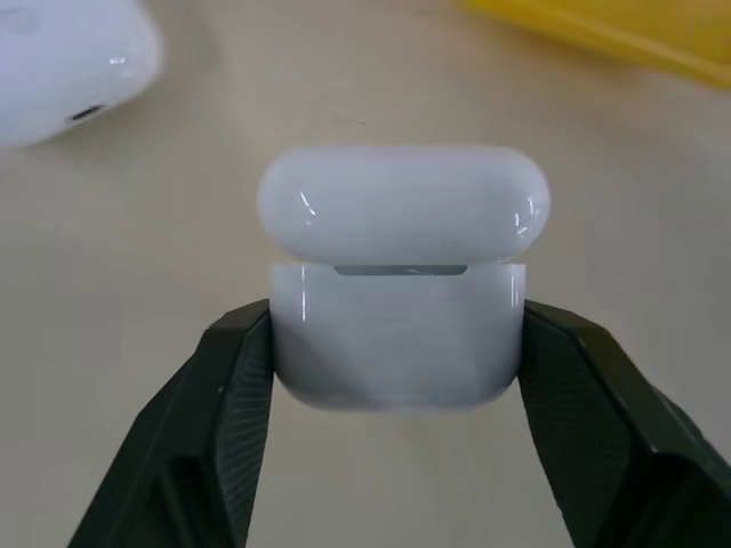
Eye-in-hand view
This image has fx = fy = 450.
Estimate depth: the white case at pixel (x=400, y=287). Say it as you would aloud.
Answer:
Eight centimetres
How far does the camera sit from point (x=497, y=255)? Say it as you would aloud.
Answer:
Eight centimetres
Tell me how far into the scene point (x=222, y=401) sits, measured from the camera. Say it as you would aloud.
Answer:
Six centimetres
